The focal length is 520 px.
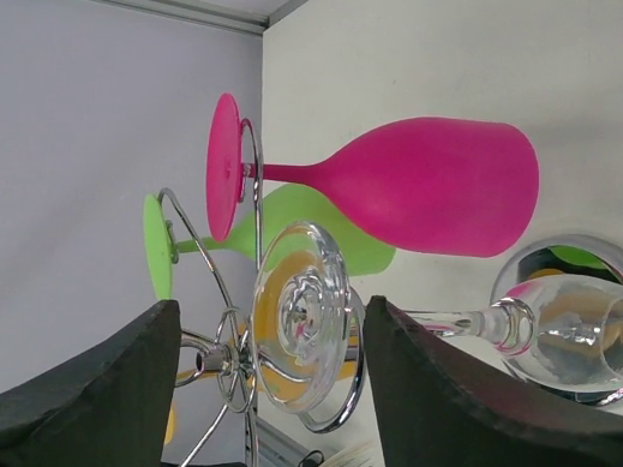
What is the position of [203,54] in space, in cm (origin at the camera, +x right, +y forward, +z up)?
(-18.8, 89.0, 31.0)

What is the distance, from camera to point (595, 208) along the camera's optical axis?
1.460 ft

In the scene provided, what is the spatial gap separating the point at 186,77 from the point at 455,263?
1.855ft

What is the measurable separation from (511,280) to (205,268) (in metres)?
0.562

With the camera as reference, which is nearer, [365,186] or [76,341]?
[365,186]

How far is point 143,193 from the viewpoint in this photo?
841 millimetres

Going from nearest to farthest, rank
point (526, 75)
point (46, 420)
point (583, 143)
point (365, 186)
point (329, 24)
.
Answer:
point (46, 420) → point (365, 186) → point (583, 143) → point (526, 75) → point (329, 24)

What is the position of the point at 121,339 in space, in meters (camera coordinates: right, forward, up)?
(-0.039, 0.105, -0.022)

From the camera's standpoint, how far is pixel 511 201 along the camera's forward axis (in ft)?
0.922

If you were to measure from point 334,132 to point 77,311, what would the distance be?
0.484 meters

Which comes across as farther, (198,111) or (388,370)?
(198,111)

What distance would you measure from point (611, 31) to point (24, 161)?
0.740 meters

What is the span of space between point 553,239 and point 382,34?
1.160ft

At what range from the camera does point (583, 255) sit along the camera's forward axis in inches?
17.14

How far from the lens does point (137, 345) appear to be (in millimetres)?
100

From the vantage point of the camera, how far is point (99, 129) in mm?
801

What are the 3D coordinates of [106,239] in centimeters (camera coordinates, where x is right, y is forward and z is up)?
(-33.0, 81.2, -1.0)

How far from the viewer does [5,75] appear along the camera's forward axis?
28.70 inches

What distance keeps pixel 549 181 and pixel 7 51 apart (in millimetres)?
737

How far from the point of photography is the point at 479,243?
0.292 meters

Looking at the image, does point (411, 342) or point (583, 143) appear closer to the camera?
point (411, 342)

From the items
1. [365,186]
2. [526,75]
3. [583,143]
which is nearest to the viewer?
[365,186]

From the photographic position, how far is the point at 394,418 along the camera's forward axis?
0.113m
